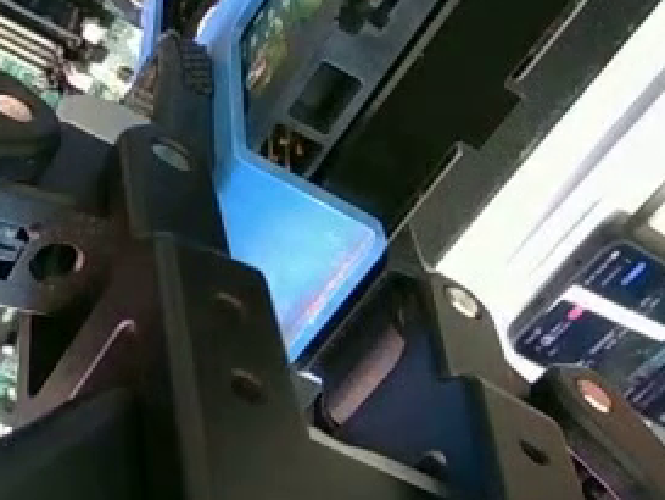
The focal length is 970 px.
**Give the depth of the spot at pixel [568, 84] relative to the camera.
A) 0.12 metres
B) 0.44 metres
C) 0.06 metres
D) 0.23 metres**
D)

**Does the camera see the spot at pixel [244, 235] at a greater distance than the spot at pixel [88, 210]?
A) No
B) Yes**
B)

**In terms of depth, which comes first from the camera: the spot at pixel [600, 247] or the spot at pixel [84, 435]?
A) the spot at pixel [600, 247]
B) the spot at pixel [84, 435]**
B)

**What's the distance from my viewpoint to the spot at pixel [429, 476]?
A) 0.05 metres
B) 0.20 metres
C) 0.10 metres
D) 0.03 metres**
C)

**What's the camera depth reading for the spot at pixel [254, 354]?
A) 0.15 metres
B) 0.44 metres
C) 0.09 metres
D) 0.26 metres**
C)

